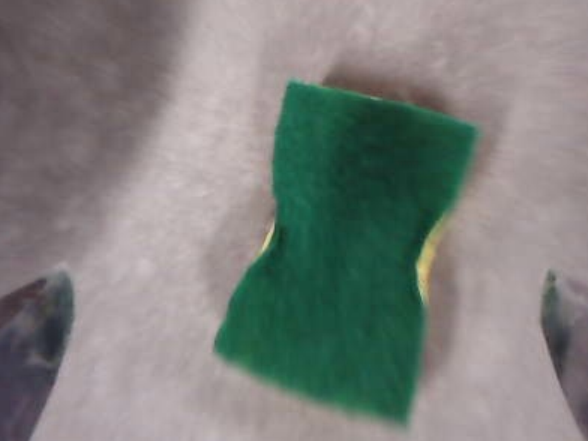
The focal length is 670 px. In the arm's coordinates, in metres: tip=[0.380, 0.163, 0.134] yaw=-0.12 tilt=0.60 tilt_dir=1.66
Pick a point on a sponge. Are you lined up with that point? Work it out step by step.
Sponge: at (326, 309)
Going straight down, the gripper lands at: (345, 295)
Offset right in the picture ≈ -0.006 m
Offset up in the picture ≈ -0.005 m
Picture right, in the arm's axes = (cos(yaw), sin(yaw)) = (cos(-0.12), sin(-0.12)) = (0.993, -0.120)
Picture up, in the arm's axes = (-sin(yaw), cos(yaw)) = (0.120, 0.993)
Move = offset right × picture right + offset up × picture up = -0.006 × (0.993, -0.120) + (-0.005) × (0.120, 0.993) = (-0.007, -0.004) m
New position = tip + move = (0.380, 0.163) + (-0.007, -0.004) = (0.373, 0.159) m
Length of the move = √((-0.007)² + (-0.004)²) = 0.008 m
Lined up (within 0.02 m)? 0.008 < 0.02, so yes
